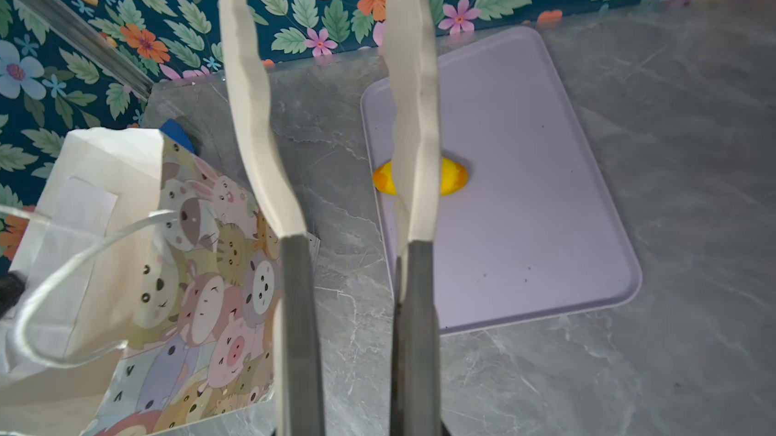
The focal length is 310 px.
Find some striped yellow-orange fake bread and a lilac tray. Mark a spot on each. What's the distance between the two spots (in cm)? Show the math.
Striped yellow-orange fake bread: pixel (453, 181), depth ~ 39.9 cm
Lilac tray: pixel (533, 250), depth ~ 37.3 cm
Offset across the image ~ 12.0 cm
Depth offset = 39.9 - 37.3 = 2.6 cm
Distance = sqrt(offset across the image**2 + depth offset**2) = sqrt(12.0**2 + 2.6**2) = 12.3 cm
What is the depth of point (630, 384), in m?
0.32
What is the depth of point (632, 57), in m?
0.40
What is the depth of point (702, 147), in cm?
34.9
